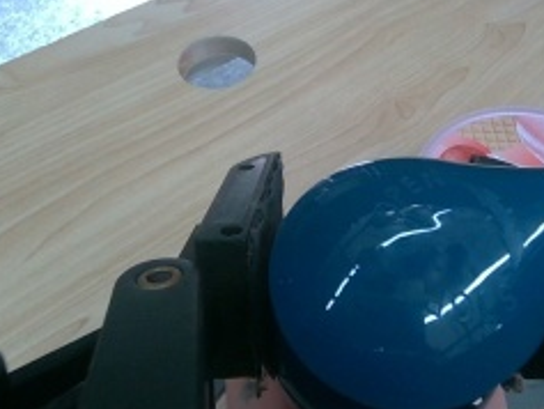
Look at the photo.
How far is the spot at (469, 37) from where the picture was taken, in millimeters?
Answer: 323 mm
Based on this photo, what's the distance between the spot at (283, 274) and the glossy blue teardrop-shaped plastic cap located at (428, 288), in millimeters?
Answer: 22 mm
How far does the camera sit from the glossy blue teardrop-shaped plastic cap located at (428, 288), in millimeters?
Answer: 69 mm
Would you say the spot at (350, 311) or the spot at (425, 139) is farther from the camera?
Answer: the spot at (425, 139)
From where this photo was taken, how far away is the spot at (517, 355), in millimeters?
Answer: 70 mm
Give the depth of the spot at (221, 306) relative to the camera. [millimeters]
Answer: 80 mm
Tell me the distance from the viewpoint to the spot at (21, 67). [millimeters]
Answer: 332 mm
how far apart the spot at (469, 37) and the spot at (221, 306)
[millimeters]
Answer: 310 mm
